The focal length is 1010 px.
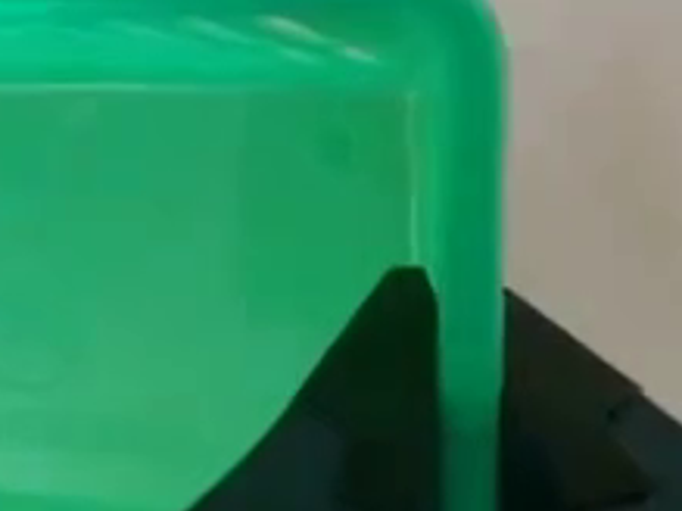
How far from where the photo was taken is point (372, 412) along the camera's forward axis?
7.3 cm

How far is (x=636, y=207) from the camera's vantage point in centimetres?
27.1

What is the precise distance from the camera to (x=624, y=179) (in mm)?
271

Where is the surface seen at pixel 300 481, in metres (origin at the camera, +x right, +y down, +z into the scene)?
(-0.002, 0.014, 0.064)

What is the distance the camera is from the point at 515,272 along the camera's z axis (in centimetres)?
28.3

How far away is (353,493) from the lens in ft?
0.204

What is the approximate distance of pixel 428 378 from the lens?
3.16 inches

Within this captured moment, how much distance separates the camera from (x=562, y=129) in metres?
0.275

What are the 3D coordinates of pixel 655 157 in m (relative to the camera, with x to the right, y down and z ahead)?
(0.085, -0.027, 0.268)

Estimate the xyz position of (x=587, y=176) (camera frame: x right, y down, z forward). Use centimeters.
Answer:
(6.8, -2.2, 27.4)

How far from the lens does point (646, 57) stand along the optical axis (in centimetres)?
26.6

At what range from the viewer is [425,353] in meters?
0.084
